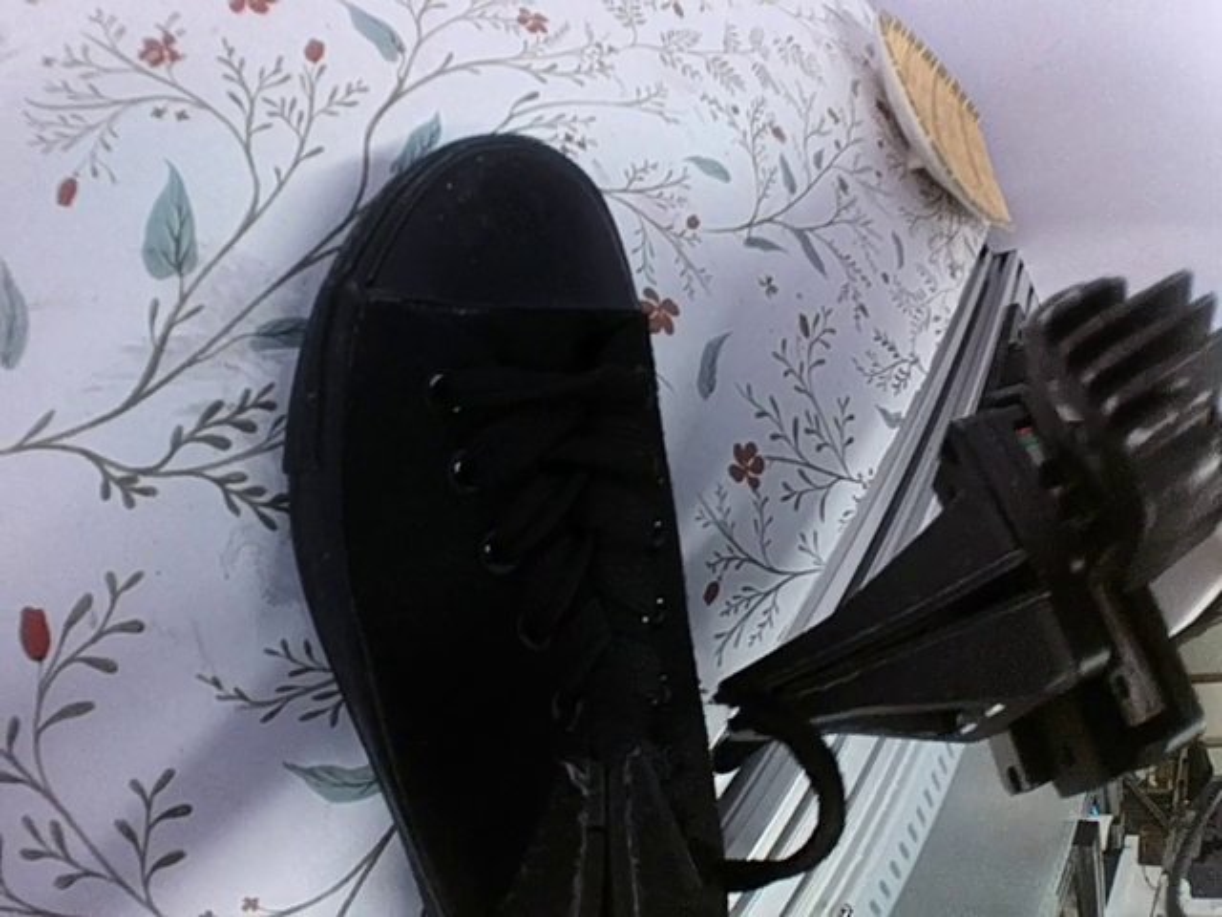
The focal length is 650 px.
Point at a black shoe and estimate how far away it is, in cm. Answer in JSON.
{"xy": [485, 533], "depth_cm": 12.3}
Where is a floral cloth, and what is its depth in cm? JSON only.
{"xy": [197, 148], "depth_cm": 13.1}
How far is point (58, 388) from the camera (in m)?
0.106
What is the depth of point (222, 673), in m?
0.119
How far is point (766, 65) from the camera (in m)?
0.306
